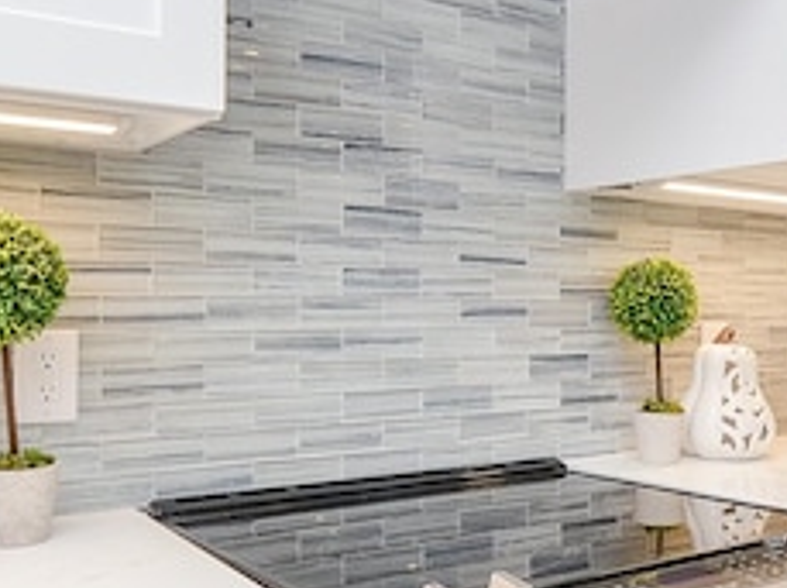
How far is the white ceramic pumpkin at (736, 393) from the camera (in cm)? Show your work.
Endpoints: (732, 340), (732, 461)
Real size ≈ 21.6 cm
Apparent size = 461 - 340 = 121 px
Focal length ≈ 1000 px
Distance from the camera = focal length × real size / apparent size = 1000 × 21.6 / 121 = 178.5 cm
